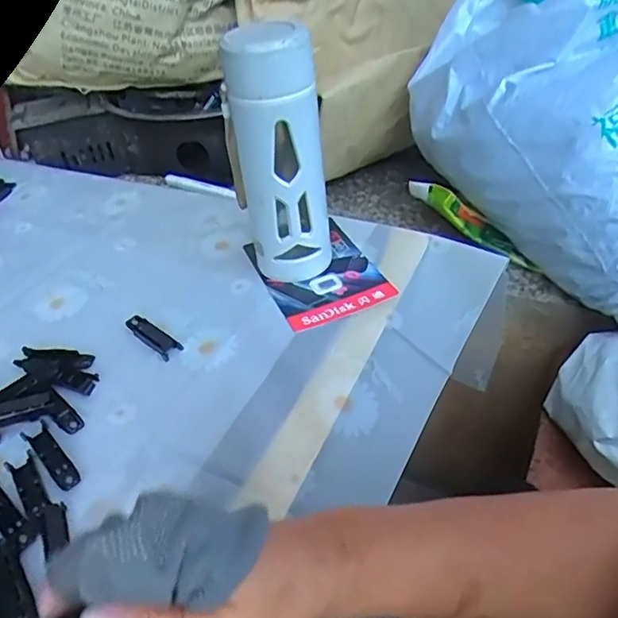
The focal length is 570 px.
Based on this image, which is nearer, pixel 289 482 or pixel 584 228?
pixel 289 482

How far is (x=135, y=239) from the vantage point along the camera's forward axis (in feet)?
2.004

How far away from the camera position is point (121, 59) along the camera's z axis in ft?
2.455

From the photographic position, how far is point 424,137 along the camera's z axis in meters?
0.693

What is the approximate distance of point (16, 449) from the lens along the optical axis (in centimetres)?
40.8

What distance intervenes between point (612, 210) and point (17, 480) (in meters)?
0.548

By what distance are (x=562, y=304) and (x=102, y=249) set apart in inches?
19.62

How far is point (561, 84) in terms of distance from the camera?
0.556 meters

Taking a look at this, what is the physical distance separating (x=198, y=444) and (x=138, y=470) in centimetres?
4.4

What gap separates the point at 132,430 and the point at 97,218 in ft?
1.065

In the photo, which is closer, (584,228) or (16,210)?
(584,228)

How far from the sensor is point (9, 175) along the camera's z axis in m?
0.741

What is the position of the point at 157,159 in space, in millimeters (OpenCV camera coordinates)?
(-241, -238, 905)

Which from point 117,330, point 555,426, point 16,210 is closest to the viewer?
point 117,330

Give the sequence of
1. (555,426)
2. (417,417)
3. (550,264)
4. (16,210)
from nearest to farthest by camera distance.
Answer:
1. (417,417)
2. (555,426)
3. (550,264)
4. (16,210)

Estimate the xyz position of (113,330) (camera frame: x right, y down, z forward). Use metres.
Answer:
(-0.172, 0.019, 0.499)

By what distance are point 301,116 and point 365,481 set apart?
0.276m

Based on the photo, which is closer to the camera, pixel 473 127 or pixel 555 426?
pixel 555 426

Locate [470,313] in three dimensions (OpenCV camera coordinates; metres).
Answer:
(0.147, 0.004, 0.517)

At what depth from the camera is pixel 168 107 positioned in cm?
89.7

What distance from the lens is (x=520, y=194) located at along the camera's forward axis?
60.3 centimetres

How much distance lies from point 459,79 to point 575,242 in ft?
0.731

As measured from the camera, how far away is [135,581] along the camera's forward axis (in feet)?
0.704
